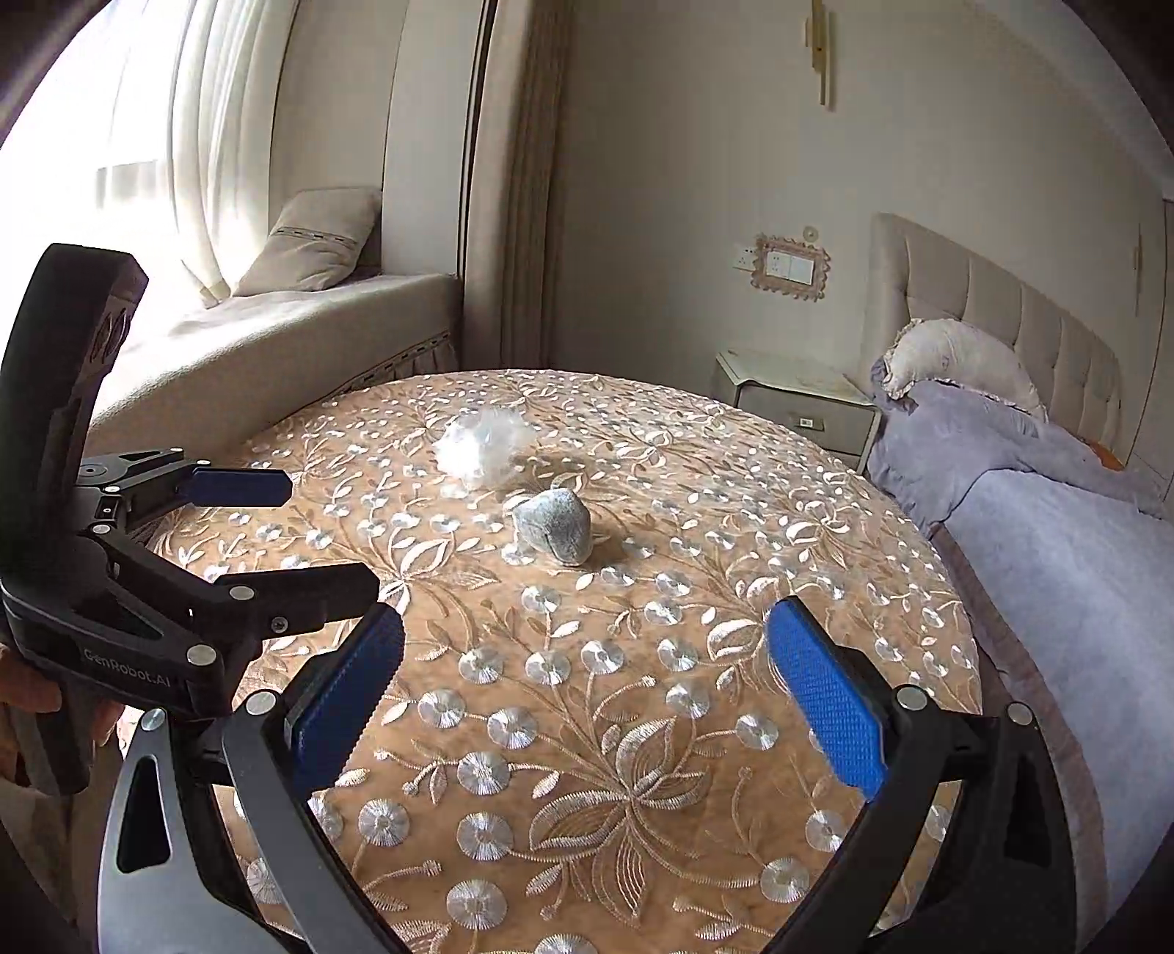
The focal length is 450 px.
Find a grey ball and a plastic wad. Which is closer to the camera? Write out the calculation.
Grey ball: at (552, 525), depth ≈ 29.2 cm
Plastic wad: at (480, 445), depth ≈ 35.8 cm
Depths: 29.2 < 35.8
Answer: grey ball
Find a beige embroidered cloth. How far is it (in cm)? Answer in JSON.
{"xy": [660, 734], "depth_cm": 20.3}
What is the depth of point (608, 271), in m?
1.361
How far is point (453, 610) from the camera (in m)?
0.269
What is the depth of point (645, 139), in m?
1.119
